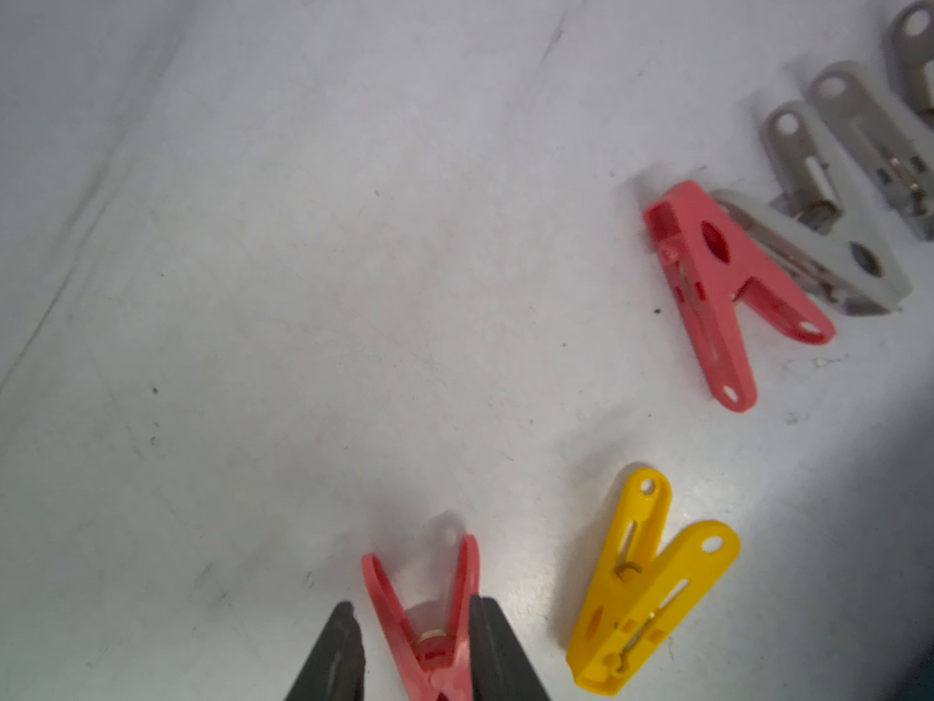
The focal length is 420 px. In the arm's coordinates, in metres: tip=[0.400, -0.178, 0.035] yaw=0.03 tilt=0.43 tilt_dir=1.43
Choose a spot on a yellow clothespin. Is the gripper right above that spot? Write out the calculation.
Yellow clothespin: pixel (644, 594)
Going straight down, the gripper lands at: (401, 573)
Offset right in the picture ≈ 0.056 m
Offset up in the picture ≈ 0.002 m
Picture right, in the arm's axes = (cos(yaw), sin(yaw)) = (cos(0.03), sin(0.03)) = (1.000, 0.030)
Picture up, in the arm's axes = (-sin(yaw), cos(yaw)) = (-0.030, 1.000)
Move = offset right × picture right + offset up × picture up = 0.056 × (1.000, 0.030) + 0.002 × (-0.030, 1.000) = (0.056, 0.004) m
New position = tip + move = (0.400, -0.178) + (0.056, 0.004) = (0.456, -0.174) m
Distance to move = √(0.056² + 0.004²) = 0.056 m
Lined up (within 0.02 m)? 0.056 ≥ 0.02, so no
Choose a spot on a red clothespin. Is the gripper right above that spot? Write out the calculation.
Red clothespin: pixel (719, 268)
Going straight down, the gripper lands at: (401, 573)
Offset right in the picture ≈ 0.076 m
Offset up in the picture ≈ 0.075 m
Picture right, in the arm's axes = (cos(yaw), sin(yaw)) = (cos(0.03), sin(0.03)) = (1.000, 0.030)
Picture up, in the arm's axes = (-sin(yaw), cos(yaw)) = (-0.030, 1.000)
Move = offset right × picture right + offset up × picture up = 0.076 × (1.000, 0.030) + 0.075 × (-0.030, 1.000) = (0.074, 0.077) m
New position = tip + move = (0.400, -0.178) + (0.074, 0.077) = (0.474, -0.101) m
Distance to move = √(0.074² + 0.077²) = 0.107 m
Lined up (within 0.02 m)? 0.107 ≥ 0.02, so no
